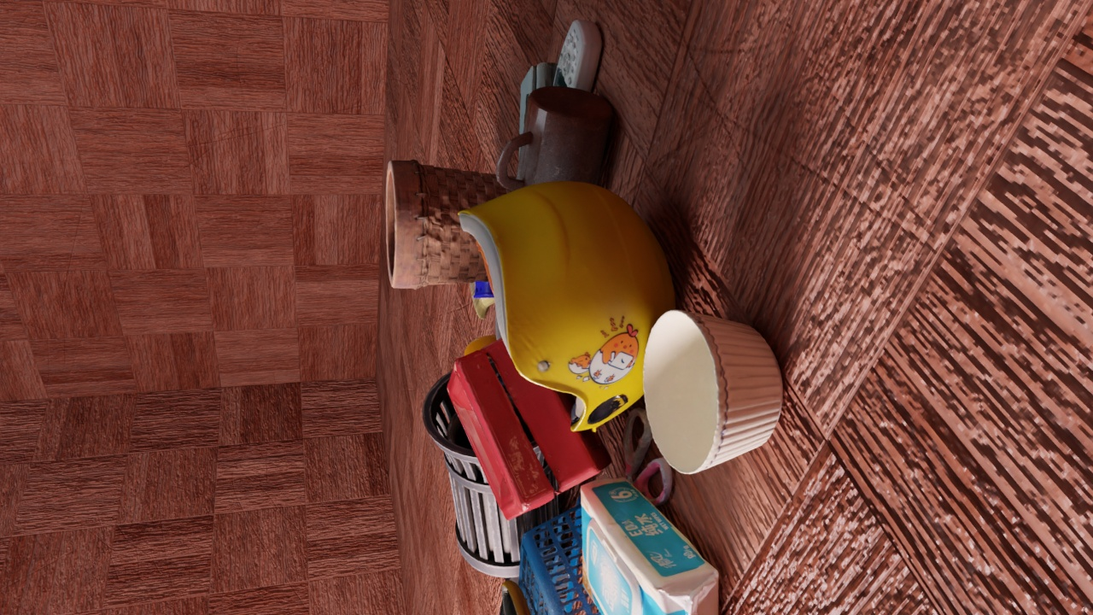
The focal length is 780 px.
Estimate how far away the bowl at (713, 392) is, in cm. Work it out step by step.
Edge pixels: (693, 313), (693, 474)
Actual size ≈ 11.5 cm
Size in the image = 474 − 313 = 161 px
Depth = focal length × actual size / size in the image = 780 × 11.5 / 161 = 55.7 cm
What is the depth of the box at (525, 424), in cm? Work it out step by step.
Edge pixels: (487, 345), (562, 493)
Actual size ≈ 16.1 cm
Size in the image = √((562 − 487)² + (493 − 345)²) = 166 px
Depth = focal length × actual size / size in the image = 780 × 16.1 / 166 = 75.7 cm
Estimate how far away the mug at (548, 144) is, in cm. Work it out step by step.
Edge pixels: (501, 151), (606, 151)
Actual size ≈ 10.9 cm
Size in the image = 606 − 501 = 105 px
Depth = focal length × actual size / size in the image = 780 × 10.9 / 105 = 81.0 cm
